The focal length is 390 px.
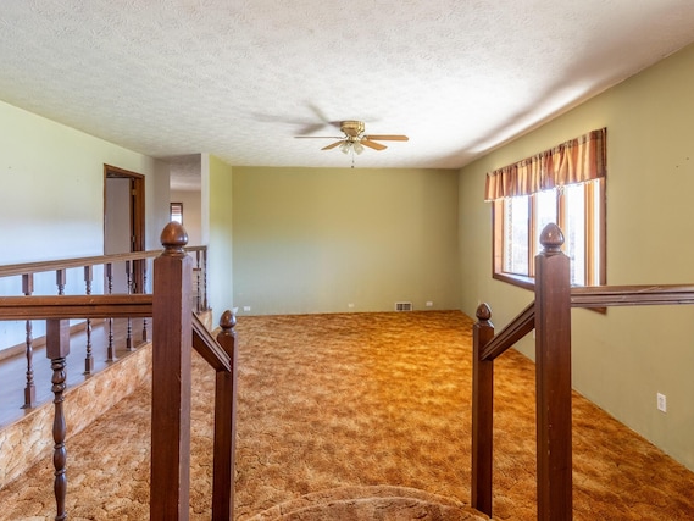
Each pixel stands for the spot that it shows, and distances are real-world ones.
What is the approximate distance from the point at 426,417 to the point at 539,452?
5.76ft

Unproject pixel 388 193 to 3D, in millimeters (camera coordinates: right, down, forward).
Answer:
(689, -1104, 6456)

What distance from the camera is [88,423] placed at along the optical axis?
9.09 feet

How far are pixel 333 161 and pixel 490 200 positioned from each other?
233 cm

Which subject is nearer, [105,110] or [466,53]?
[466,53]

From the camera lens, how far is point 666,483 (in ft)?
6.79

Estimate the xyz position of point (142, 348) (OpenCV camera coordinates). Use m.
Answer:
(-1.84, 0.79, 3.59)

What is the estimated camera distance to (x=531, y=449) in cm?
239

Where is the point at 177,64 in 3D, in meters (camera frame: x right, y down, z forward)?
(-1.08, -1.25, 2.54)

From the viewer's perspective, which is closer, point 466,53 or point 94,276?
point 466,53

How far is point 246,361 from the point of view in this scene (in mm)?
4124

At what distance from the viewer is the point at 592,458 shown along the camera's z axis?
230cm

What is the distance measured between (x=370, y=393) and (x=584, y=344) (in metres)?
1.83

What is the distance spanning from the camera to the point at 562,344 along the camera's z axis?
1107 millimetres

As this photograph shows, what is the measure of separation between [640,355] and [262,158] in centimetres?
481

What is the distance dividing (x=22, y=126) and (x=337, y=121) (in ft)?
9.14

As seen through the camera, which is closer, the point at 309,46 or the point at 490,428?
the point at 490,428

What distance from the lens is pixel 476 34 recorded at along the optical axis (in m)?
2.12

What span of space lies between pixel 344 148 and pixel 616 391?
307 centimetres

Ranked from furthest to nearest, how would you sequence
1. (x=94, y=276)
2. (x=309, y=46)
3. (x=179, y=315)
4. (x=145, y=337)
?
(x=94, y=276)
(x=145, y=337)
(x=309, y=46)
(x=179, y=315)

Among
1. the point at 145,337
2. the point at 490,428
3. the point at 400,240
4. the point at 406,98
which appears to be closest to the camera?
the point at 490,428

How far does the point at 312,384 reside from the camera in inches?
137

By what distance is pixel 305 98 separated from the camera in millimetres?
3123
